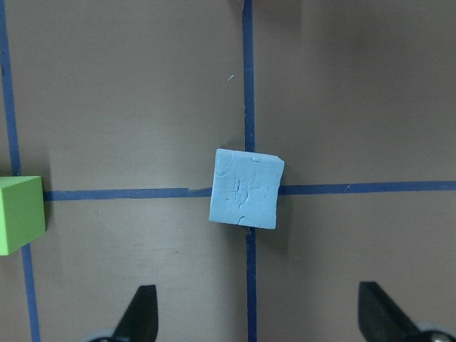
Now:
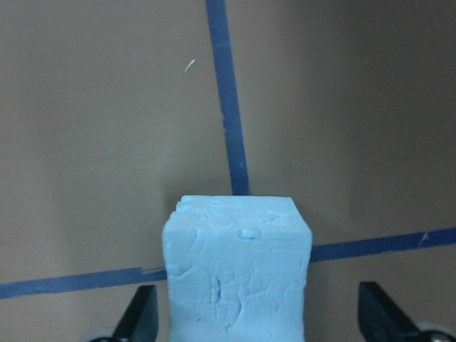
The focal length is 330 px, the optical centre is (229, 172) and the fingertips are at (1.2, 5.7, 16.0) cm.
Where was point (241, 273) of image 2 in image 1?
[250, 178]
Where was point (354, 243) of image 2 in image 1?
[309, 186]
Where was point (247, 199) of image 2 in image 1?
[253, 153]
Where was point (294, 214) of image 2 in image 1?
[277, 157]
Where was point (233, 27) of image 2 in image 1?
[256, 60]
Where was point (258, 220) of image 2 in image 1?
[259, 157]
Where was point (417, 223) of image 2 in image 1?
[344, 178]
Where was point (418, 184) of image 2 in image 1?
[346, 155]
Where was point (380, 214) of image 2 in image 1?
[324, 170]
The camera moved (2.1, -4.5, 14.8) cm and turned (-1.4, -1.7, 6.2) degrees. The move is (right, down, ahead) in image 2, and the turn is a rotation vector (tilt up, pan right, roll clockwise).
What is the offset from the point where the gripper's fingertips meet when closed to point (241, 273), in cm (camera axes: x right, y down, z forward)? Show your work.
In image 1: (250, 178)
Lens distortion: small
With the camera's turn undone = (250, 178) rotated by (1.4, 1.7, -6.2) degrees = (260, 167)
Disparity in y = 167 − 273 = -106 px
Pixels from centre = 167 − 172 = -5 px
Depth = (focal length × move down − pixels from centre × move ahead) / disparity = (330 × (-4.5) − (-5) × 14.8) / (-106) = (-1485 − (-74)) / (-106) = -1411 / (-106) = 13.3 cm
Right of the camera = (x − centre x) × depth / focal length = (241 − 229) × 13.3 / 330 = 0.5 cm
Down from the camera = (y − centre y) × depth / focal length = (273 − 172) × 13.3 / 330 = 4.1 cm
From the fingertips = (right, down, depth) − fingertips = (0.5, 4.1, 13.3) − (1.2, 5.7, 16.0) = (-0.7, -1.6, -2.7) cm
Between the fingers? no
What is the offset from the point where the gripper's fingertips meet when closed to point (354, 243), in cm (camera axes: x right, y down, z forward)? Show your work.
In image 1: (309, 186)
Lens distortion: small
With the camera's turn undone = (309, 186) rotated by (1.4, 1.7, -6.2) degrees = (320, 169)
Disparity in y = 169 − 243 = -74 px
Pixels from centre = 169 − 172 = -3 px
Depth = (focal length × move down − pixels from centre × move ahead) / disparity = (330 × (-4.5) − (-3) × 14.8) / (-74) = (-1485 − (-44.4)) / (-74) = -1440.6 / (-74) = 19.5 cm
Right of the camera = (x − centre x) × depth / focal length = (354 − 229) × 19.5 / 330 = 7.4 cm
Down from the camera = (y − centre y) × depth / focal length = (243 − 172) × 19.5 / 330 = 4.2 cm
From the fingertips = (right, down, depth) − fingertips = (7.4, 4.2, 19.5) − (1.2, 5.7, 16.0) = (6.2, -1.5, 3.5) cm
Between the fingers? no
